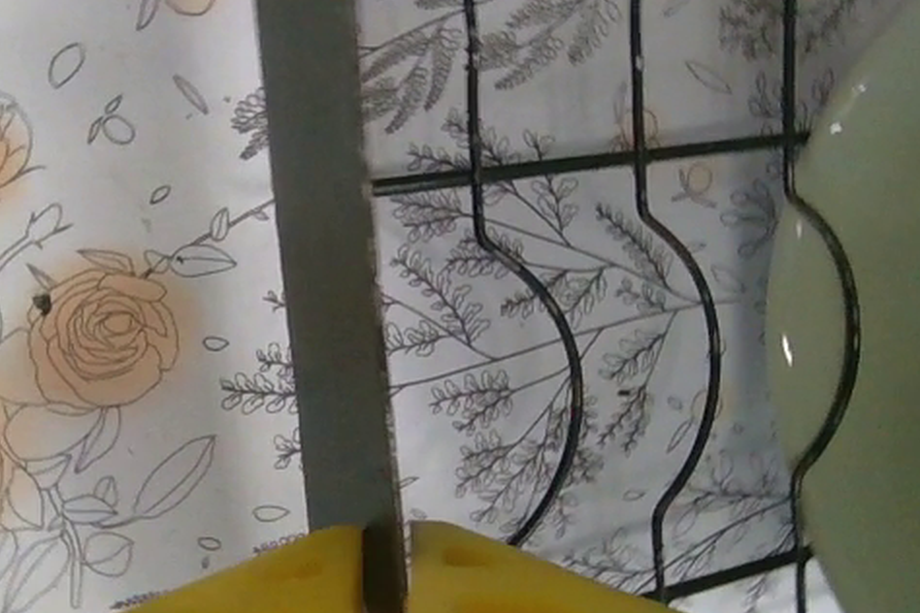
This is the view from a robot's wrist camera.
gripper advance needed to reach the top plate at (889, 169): 3 inches
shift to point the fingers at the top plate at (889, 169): 4 inches right, then 1 inch up
